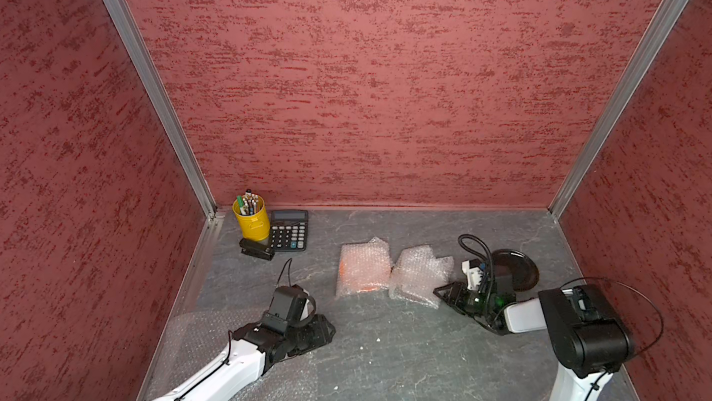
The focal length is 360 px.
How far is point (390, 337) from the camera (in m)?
0.944
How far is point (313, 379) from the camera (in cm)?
87.0
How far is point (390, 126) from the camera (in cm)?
101.1
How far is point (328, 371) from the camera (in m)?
0.884
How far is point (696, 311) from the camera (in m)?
0.743
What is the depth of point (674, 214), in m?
0.799
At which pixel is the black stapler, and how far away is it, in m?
(257, 249), 1.088 m
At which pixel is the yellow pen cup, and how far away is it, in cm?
(251, 213), 105.2 cm
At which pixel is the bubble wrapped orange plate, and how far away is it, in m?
(364, 272), 1.024 m
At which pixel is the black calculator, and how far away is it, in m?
(288, 230), 1.143 m
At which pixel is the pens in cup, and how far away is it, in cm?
(248, 204), 101.2 cm
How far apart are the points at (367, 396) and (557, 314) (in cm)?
48.5
